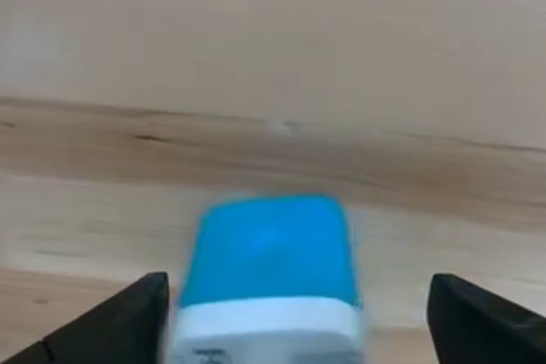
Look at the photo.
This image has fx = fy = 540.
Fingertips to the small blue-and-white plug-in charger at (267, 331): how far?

About 3.1 cm.

